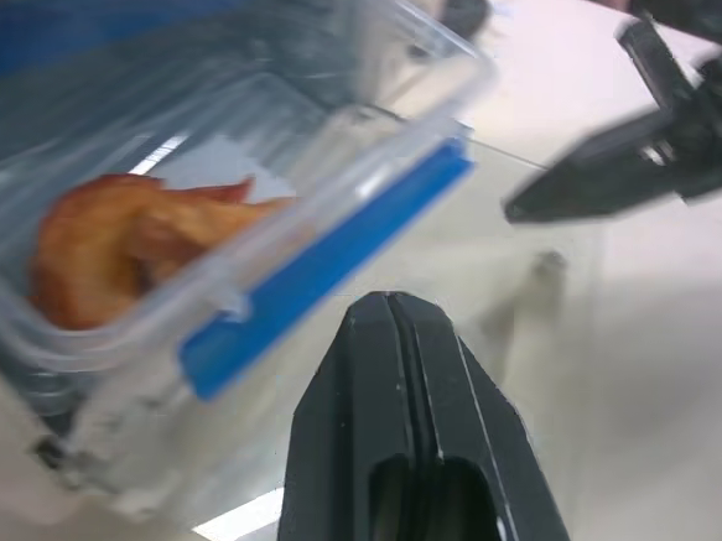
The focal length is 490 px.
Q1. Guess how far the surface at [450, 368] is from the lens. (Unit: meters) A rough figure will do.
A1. 0.07 meters.

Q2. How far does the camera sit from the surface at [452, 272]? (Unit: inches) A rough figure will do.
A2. 10 inches.

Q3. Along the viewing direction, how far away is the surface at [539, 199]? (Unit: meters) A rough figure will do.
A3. 0.21 meters.

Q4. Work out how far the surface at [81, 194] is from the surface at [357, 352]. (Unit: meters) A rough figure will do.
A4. 0.16 meters.

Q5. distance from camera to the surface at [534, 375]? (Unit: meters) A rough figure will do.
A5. 0.21 meters.

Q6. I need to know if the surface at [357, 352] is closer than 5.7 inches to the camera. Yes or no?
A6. Yes.

